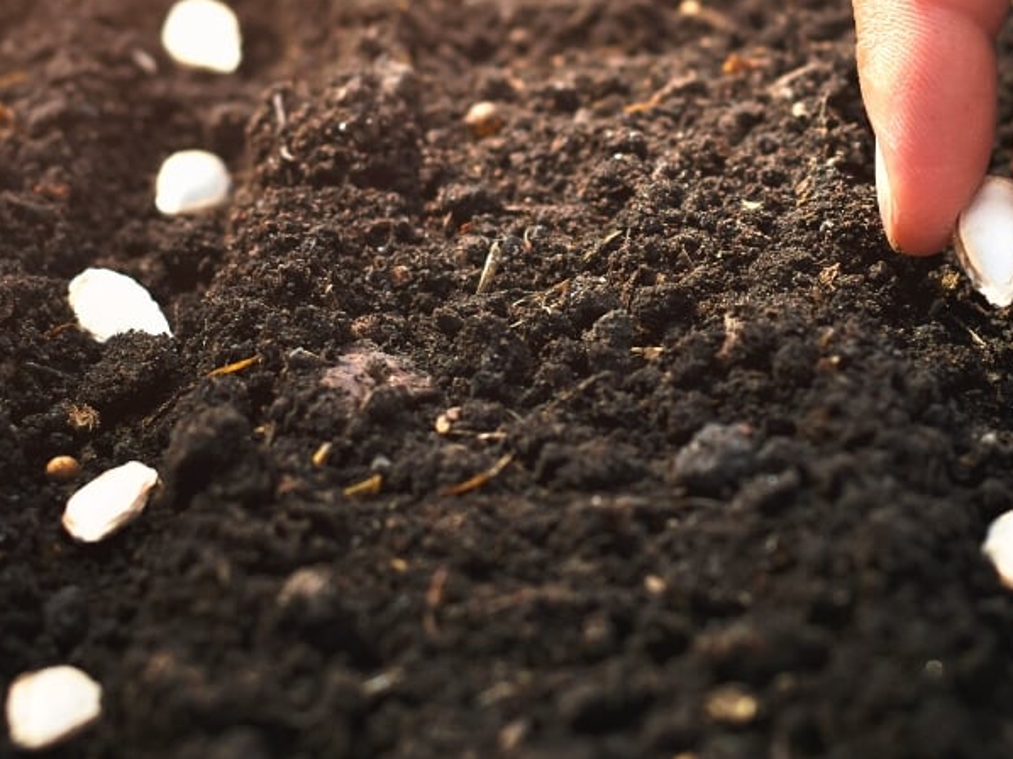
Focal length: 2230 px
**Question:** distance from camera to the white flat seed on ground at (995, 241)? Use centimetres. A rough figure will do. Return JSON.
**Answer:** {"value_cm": 22}

